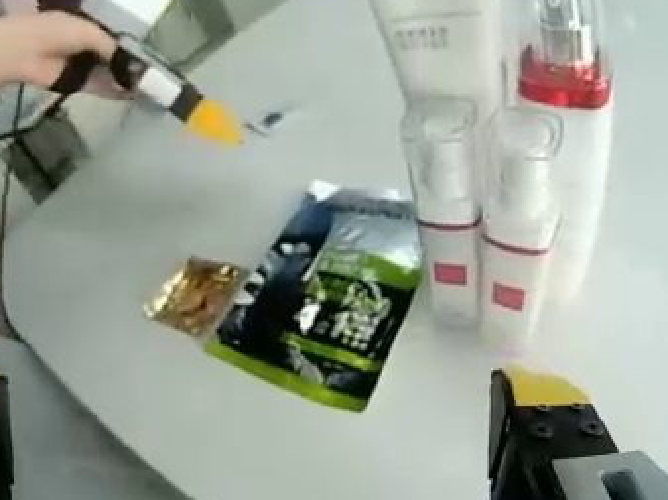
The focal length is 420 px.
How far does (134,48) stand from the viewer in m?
0.283

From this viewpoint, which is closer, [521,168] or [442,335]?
[521,168]

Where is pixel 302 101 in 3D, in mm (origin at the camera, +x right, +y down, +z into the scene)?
(-33, -171, 460)

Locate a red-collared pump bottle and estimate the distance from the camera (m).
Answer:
(568, 150), 0.138 m

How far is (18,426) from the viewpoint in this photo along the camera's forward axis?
24.0 centimetres

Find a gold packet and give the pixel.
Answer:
(192, 296)

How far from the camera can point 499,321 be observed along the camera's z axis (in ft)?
0.591

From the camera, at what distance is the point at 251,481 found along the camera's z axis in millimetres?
189

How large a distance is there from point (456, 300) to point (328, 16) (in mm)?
665

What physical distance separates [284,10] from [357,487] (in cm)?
91.1

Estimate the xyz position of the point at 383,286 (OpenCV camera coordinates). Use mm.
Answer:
(30, 22, 248)

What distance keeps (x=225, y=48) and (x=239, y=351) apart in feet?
2.269

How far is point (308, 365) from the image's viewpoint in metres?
0.228

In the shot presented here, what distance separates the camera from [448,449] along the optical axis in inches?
6.94

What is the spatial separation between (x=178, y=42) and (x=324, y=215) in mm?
3483

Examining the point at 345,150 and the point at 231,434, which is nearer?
the point at 231,434

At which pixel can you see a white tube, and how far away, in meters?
[428,18], 0.139 meters

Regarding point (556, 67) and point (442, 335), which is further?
point (442, 335)

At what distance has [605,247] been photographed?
0.217m

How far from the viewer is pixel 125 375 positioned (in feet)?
0.838
